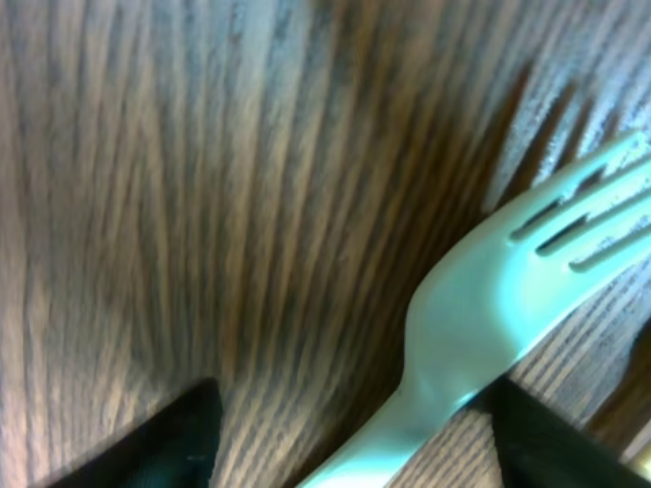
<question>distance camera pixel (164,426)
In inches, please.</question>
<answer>2.8in.</answer>
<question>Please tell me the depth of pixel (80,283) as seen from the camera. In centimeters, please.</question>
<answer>8.9cm from the camera.</answer>
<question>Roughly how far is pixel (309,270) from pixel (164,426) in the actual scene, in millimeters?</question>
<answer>Looks like 35mm.</answer>
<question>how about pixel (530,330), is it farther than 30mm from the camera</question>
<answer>yep</answer>
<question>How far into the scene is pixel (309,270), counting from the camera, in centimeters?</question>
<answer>Estimated at 8.2cm.</answer>
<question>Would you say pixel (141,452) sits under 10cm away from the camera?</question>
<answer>yep</answer>
